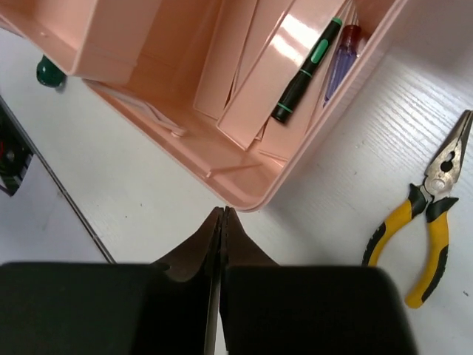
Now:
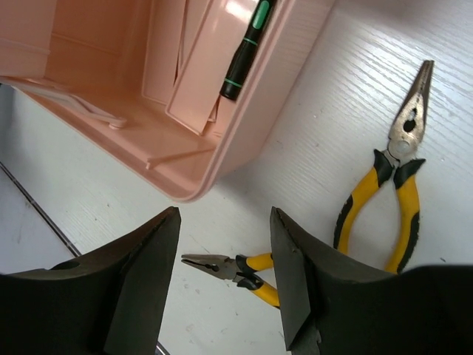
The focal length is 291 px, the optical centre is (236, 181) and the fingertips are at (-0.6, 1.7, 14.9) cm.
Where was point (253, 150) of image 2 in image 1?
[298, 171]
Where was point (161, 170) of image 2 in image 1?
[219, 179]
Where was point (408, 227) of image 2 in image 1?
[436, 259]
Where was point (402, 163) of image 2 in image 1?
[436, 199]
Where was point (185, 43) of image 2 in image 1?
[242, 67]
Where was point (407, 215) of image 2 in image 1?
[436, 248]
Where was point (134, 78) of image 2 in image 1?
[187, 91]
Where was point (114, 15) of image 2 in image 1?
[180, 34]
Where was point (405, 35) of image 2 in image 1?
[449, 85]
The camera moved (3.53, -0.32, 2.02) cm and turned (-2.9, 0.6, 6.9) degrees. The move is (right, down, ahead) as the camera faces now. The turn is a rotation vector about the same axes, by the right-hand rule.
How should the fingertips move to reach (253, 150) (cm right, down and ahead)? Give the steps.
In image 1: (298, 171)
Lens distortion: small
With the camera's turn undone = (298, 171) rotated by (2.9, -0.6, -6.9) degrees = (293, 149)
Disparity in x = 293 − 253 = 40 px
Pixels from centre = 293 − 236 = 57 px
Depth = (focal length × move right − pixels from centre × move ahead) ÷ disparity = (291 × 3.53 − 57 × 2.02) ÷ 40 = (1027.23 − 115.14) ÷ 40 = 912.09 ÷ 40 = 22.8 cm
Right of the camera = (x − centre x) × depth ÷ focal length = (253 − 236) × 22.8 ÷ 291 = 1.3 cm
Down from the camera = (y − centre y) × depth ÷ focal length = (150 − 181) × 22.8 ÷ 291 = -2.4 cm
From the fingertips = (right, down, depth) − fingertips = (1.3, -2.4, 22.8) − (-0.6, 1.7, 14.9) = (1.9, -4.1, 7.9) cm
Would the fingertips close on that exact spot? no
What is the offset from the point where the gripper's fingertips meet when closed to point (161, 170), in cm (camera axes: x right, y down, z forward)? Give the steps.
In image 1: (219, 179)
Lens distortion: small
With the camera's turn undone = (219, 179) rotated by (2.9, -0.6, -6.9) degrees = (215, 167)
Disparity in x = 215 − 161 = 54 px
Pixels from centre = 215 − 236 = -21 px
Depth = (focal length × move right − pixels from centre × move ahead) ÷ disparity = (291 × 3.53 − (-21) × 2.02) ÷ 54 = (1027.23 − (-42.42)) ÷ 54 = 1069.65 ÷ 54 = 19.8 cm
Right of the camera = (x − centre x) × depth ÷ focal length = (161 − 236) × 19.8 ÷ 291 = -5.1 cm
Down from the camera = (y − centre y) × depth ÷ focal length = (170 − 181) × 19.8 ÷ 291 = -0.7 cm
From the fingertips = (right, down, depth) − fingertips = (-5.1, -0.7, 19.8) − (-0.6, 1.7, 14.9) = (-4.5, -2.4, 4.9) cm
Would the fingertips close on that exact spot? no
